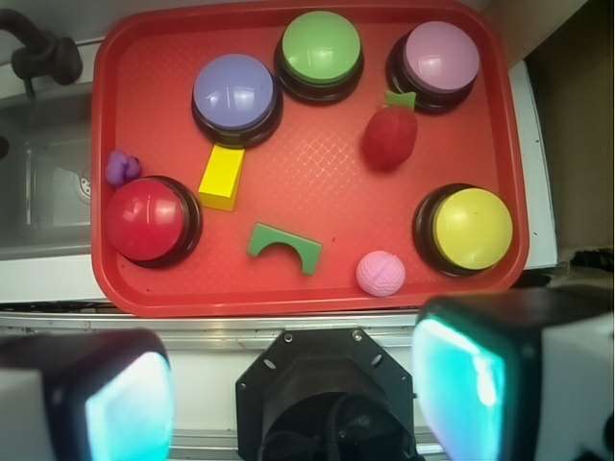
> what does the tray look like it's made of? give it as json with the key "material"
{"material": "plastic"}
> I'd like the distance from the camera to the small fuzzy red strawberry seen at [389, 138]. I need it in inches. Leave out the unit.
10.6
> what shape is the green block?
it's shaped like a little arch or bridge.
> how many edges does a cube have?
a cube has 12 edges.
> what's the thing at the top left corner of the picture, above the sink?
a dark faucet
